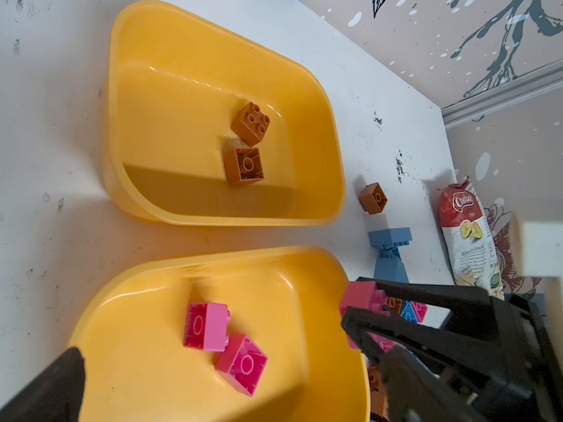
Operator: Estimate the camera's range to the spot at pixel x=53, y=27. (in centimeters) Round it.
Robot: 21
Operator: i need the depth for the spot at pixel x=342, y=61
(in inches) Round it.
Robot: 21
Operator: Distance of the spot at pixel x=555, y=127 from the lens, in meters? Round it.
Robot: 0.75
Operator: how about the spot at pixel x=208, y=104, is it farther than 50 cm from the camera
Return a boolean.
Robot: False
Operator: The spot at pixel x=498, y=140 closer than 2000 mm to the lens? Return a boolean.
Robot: True
